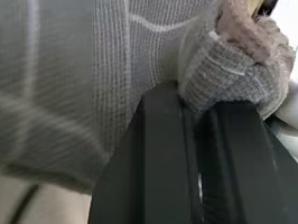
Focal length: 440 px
Prompt: which is deeper point x=131, y=139 or point x=139, y=40
Use a full sentence.
Response: Comparing point x=131, y=139 with point x=139, y=40, the object at greater depth is point x=139, y=40.

Prompt: Distance, point x=179, y=1 to point x=116, y=90? Use a full sentence.
Response: The distance from point x=179, y=1 to point x=116, y=90 is 3 cm.

Prompt: Could you work out the distance between point x=139, y=40 and point x=18, y=157? Use a full sentence.
Response: The straight-line distance between point x=139, y=40 and point x=18, y=157 is 4 cm.

Prompt: depth of point x=179, y=1
Use a full sentence.
Response: Point x=179, y=1 sits 11 cm from the camera.

Prompt: So how far is point x=131, y=139 from point x=131, y=62? Use a full sentence.
Response: The vector from point x=131, y=139 to point x=131, y=62 has a length of 3 cm.

Prompt: Does point x=116, y=90 fall at a range of less than 5 cm from the camera?
Response: No.

Prompt: Could you check if point x=18, y=157 is closer to the camera than 10 cm?
Response: Yes.

Prompt: How much distance separates the camera from point x=133, y=92? Use a full sentence.
Response: From the lens, point x=133, y=92 is about 10 cm away.

